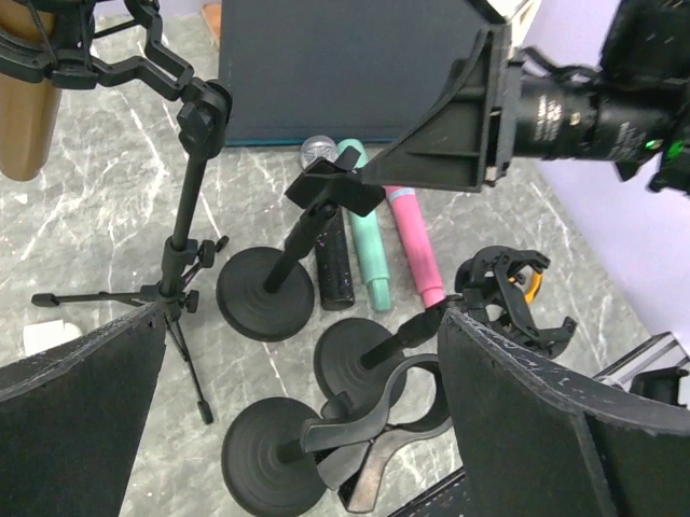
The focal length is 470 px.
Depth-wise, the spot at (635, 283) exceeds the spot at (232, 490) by 39 centimeters.
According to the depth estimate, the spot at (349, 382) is 49 centimeters from the camera.
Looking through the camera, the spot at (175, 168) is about 54 centimeters away.
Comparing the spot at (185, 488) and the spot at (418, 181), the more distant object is the spot at (185, 488).
